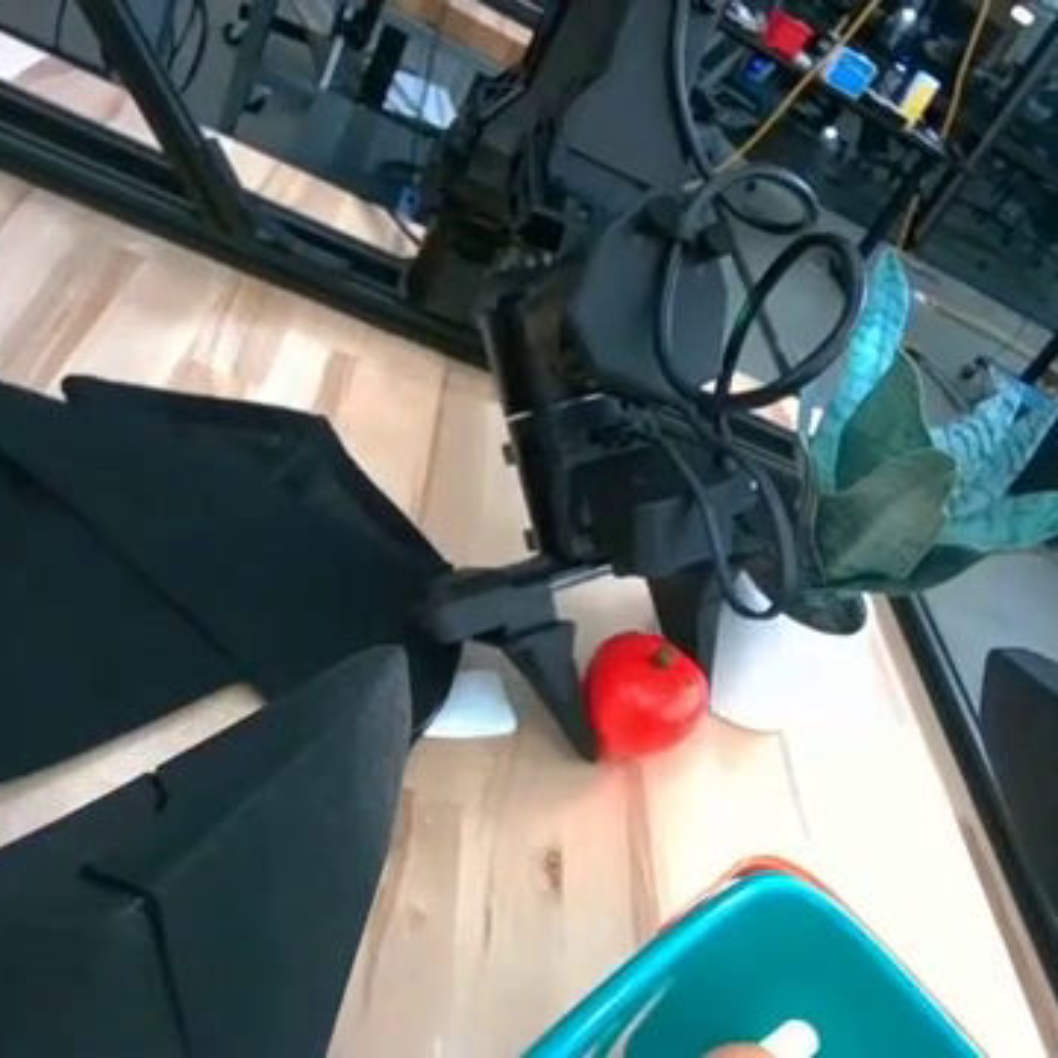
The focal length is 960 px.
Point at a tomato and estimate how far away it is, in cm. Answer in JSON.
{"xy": [648, 686], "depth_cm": 41.7}
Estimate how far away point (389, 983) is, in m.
0.318
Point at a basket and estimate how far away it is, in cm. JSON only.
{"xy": [765, 968], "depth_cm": 31.9}
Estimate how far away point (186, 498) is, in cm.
38.9
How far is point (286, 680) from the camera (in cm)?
37.7
